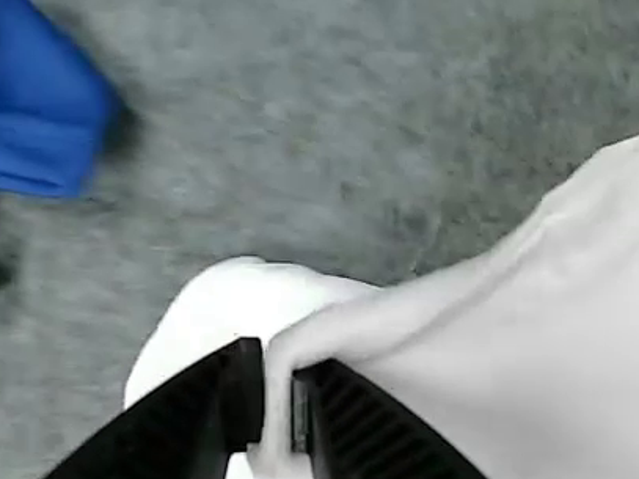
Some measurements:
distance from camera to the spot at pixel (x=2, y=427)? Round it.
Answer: 10 in
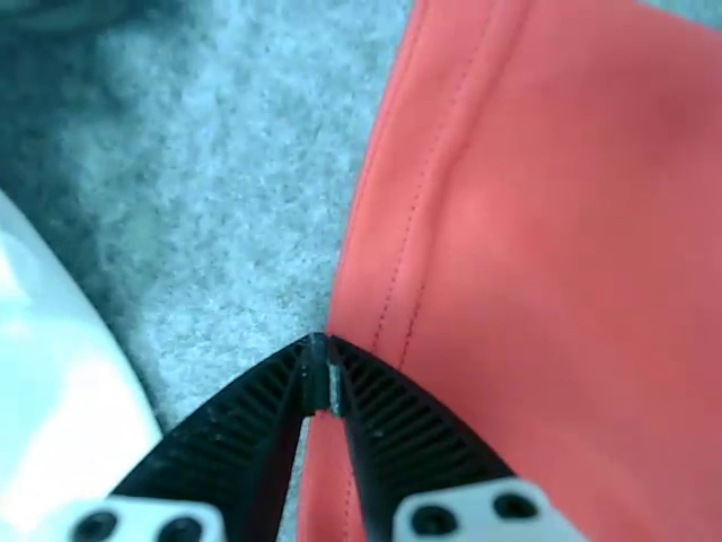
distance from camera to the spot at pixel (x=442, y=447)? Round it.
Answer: 3 in
